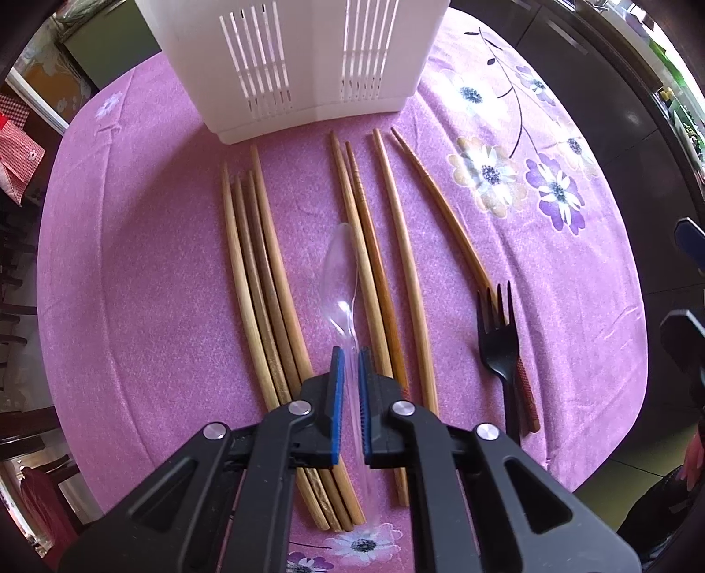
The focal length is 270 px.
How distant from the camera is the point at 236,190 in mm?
146

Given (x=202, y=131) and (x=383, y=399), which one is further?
(x=202, y=131)

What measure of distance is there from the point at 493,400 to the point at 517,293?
0.069m

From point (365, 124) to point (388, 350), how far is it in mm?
144

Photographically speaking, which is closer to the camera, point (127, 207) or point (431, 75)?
point (127, 207)

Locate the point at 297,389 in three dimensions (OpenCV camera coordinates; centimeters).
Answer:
(-2.7, 5.2, 13.3)

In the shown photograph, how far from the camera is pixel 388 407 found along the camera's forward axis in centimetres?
8.0

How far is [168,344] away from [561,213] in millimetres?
293

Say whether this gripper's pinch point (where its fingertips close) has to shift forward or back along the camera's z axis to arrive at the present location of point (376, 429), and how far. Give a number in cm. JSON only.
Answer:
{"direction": "back", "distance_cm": 5.8}

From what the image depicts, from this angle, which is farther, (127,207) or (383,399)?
(127,207)

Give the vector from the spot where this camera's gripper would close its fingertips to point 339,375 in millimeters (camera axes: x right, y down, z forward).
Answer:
(-3, -2, -32)

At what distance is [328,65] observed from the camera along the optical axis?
0.106 m

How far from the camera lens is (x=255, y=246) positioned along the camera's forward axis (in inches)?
5.62

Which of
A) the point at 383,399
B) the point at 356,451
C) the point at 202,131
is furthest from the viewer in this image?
the point at 202,131

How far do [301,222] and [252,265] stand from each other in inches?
1.42

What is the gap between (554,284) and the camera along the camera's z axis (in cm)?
15.2

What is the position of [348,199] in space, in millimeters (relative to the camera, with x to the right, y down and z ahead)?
(0, -50, 147)

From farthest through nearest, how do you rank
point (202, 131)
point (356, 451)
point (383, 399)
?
point (202, 131)
point (356, 451)
point (383, 399)

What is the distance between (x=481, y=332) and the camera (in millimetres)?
142

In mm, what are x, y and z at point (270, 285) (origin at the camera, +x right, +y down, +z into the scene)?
(-42, -2, 140)

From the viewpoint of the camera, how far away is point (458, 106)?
6.54 inches

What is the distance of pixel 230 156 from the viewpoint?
150 millimetres

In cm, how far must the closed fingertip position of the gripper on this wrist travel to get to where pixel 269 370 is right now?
4.3

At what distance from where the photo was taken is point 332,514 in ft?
0.405

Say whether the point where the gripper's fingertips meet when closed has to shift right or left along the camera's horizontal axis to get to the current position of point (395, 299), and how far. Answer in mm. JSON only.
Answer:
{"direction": "right", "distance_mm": 25}

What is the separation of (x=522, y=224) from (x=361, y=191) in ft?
0.372

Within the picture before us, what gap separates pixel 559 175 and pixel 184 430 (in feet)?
1.110
